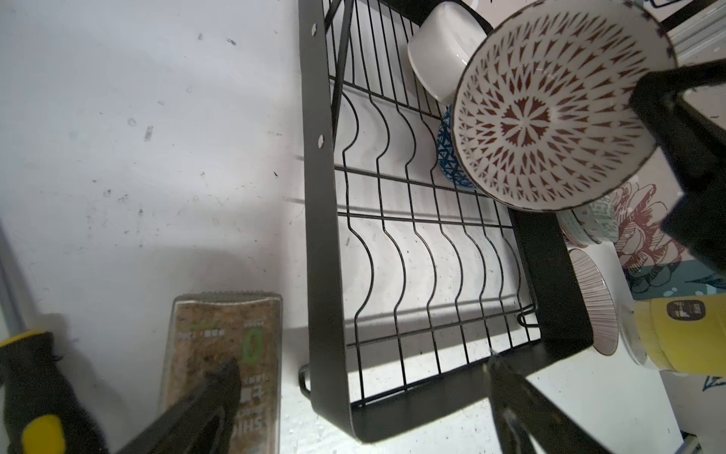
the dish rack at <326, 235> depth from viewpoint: 146 mm.
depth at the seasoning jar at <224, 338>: 118 mm.
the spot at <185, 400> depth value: 73 mm.
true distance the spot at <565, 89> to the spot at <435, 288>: 177 mm.
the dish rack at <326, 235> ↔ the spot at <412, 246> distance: 119 mm.
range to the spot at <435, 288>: 245 mm.
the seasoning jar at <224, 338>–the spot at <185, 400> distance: 47 mm.
